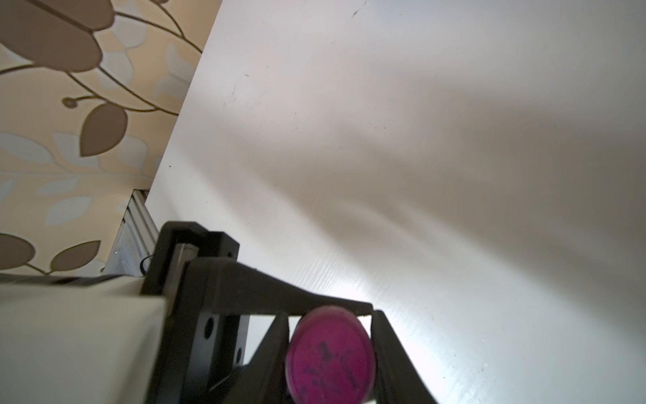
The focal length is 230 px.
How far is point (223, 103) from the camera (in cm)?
35.8
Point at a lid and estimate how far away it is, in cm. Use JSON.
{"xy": [331, 352], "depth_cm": 7.0}
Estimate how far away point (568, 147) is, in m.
0.148
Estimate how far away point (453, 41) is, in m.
0.192
